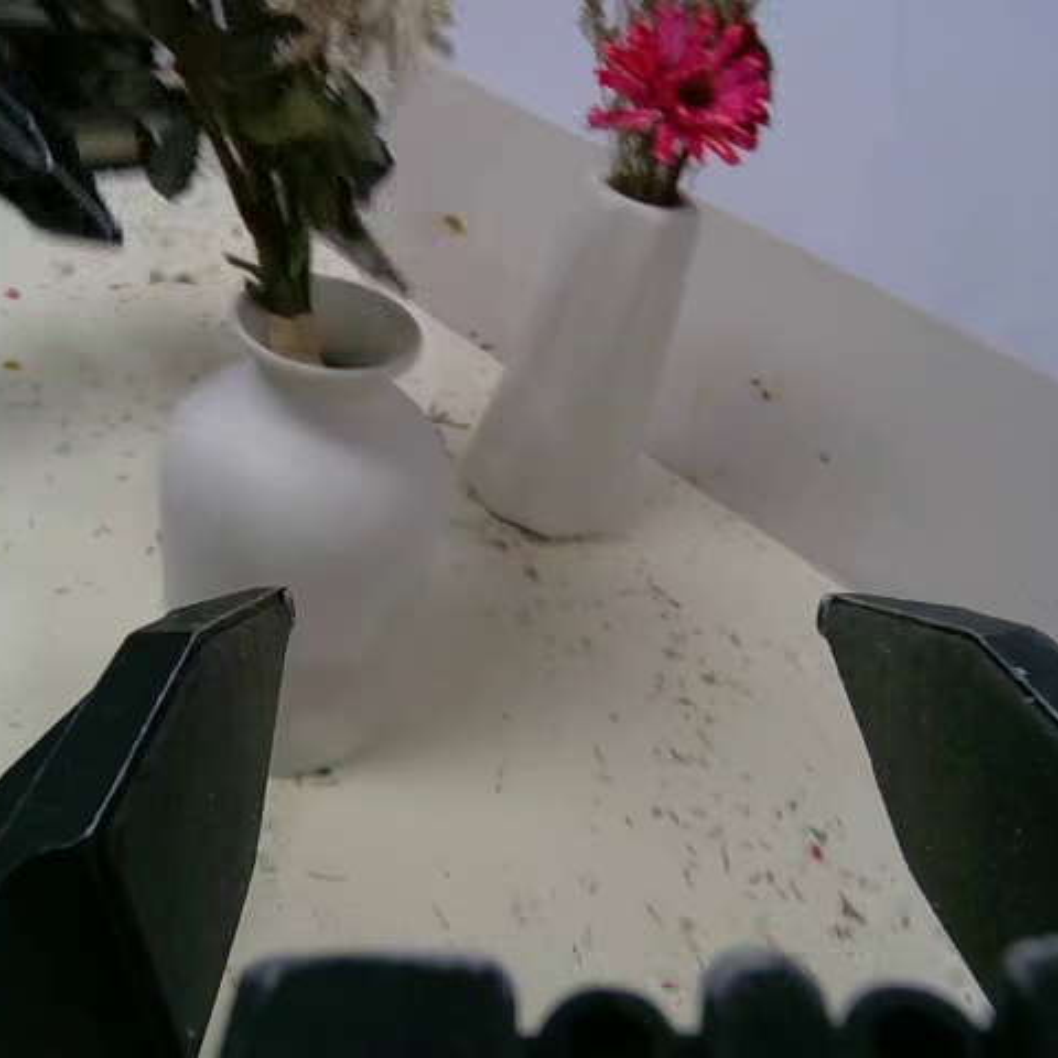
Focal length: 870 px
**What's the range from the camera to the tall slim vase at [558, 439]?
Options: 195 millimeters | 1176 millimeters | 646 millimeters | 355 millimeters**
355 millimeters

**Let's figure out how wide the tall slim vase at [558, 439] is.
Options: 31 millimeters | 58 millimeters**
58 millimeters

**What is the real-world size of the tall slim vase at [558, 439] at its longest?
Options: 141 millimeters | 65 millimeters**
141 millimeters

